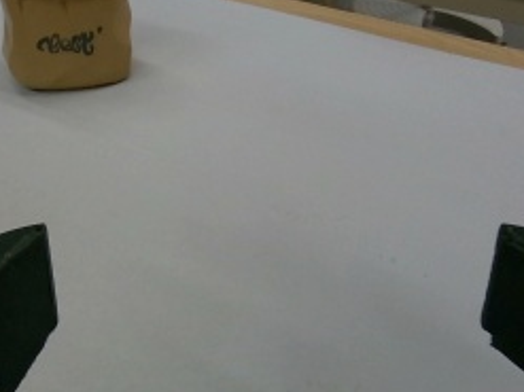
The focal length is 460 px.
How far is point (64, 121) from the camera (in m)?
0.270
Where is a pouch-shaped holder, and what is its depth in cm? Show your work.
Position in the image: (66, 43)
Opposite edges: (4, 27), (131, 15)
Apparent span = sqrt((131 - 4)^2 + (27 - 15)^2) = 128 px
True span: about 7.4 cm
Distance = focal length * true span / apparent span = 460 * 7.4 / 128 = 26.6 cm
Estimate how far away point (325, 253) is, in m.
0.201
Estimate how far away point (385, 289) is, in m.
0.187
